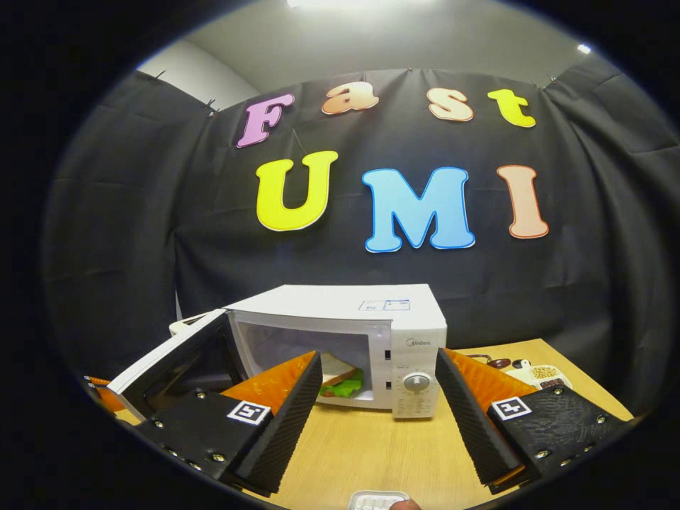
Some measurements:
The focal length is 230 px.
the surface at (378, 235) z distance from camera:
0.681 m
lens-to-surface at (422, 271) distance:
0.641 m
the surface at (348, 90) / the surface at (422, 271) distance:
0.917 m
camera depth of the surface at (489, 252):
0.583 m
